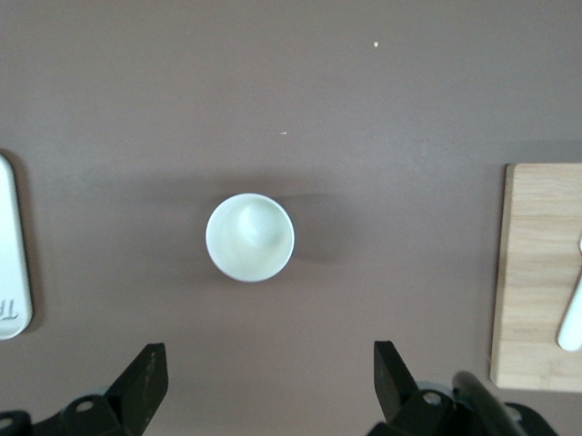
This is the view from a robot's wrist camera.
What's the as-the-crow-flies distance from point (339,125) to point (367,368) (m)? Round it. Leave out the unit.

0.27

what is distance of point (21,21) to the camera
Report lengths in m. Round it. Leave out the unit.

0.37

Judging from the image, how far is point (351,162) from point (550,44) (m)? Round it. Leave out the unit.

0.22

how far is point (21,21) from point (244,182) in real life
Report lengths in m. Round it. Leave out the unit.

0.29

Does the gap between the lens and point (550,44) exceed 0.5 meters? Yes or no?

No.

Point (339,125) closer than 0.2 meters to the lens? Yes or no?

No.

